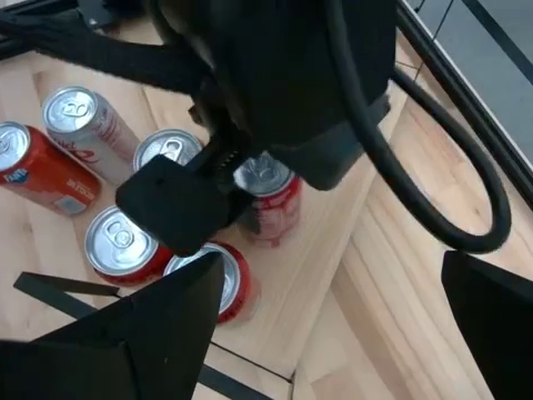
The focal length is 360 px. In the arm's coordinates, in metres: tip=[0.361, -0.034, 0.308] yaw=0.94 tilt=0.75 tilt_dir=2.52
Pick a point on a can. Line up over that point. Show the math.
Can: pixel (16, 157)
Going straight down, the gripper lands at: (316, 326)
Offset right in the picture ≈ -0.284 m
Offset up in the picture ≈ 0.142 m
Picture right, in the arm's axes = (cos(yaw), sin(yaw)) = (cos(0.94), sin(0.94)) = (0.590, 0.808)
Picture up, in the arm's axes = (-sin(yaw), cos(yaw)) = (-0.808, 0.590)
Move = offset right × picture right + offset up × picture up = -0.284 × (0.590, 0.808) + 0.142 × (-0.808, 0.590) = (-0.282, -0.146) m
Target = tip + move = (0.361, -0.034) + (-0.282, -0.146) = (0.079, -0.180) m
Length of the move = √((-0.282)² + (-0.146)²) = 0.318 m
Already lined up (within 0.02 m)? 0.318 ≥ 0.02, so no
